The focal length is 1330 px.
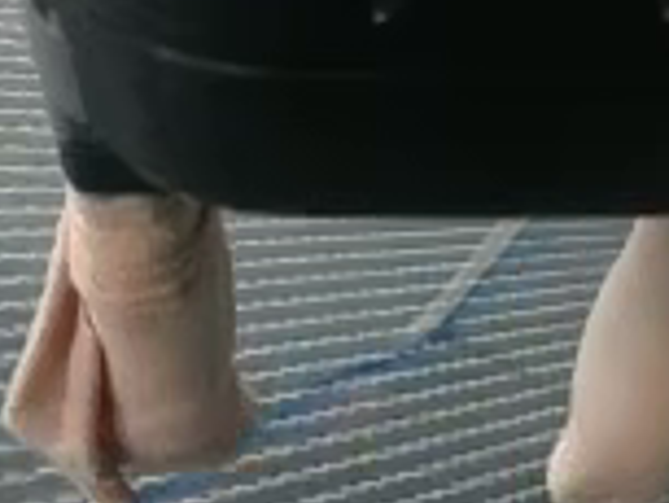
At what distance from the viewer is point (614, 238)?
3.169ft

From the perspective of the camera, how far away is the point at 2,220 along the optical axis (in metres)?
0.61

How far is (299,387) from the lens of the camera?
24.89 inches

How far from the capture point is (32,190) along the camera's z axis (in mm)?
636

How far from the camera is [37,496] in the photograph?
494mm

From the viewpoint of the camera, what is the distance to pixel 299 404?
0.62 m

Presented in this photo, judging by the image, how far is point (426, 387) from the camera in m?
0.69

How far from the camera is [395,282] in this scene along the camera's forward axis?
2.473 feet

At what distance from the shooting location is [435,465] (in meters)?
0.64
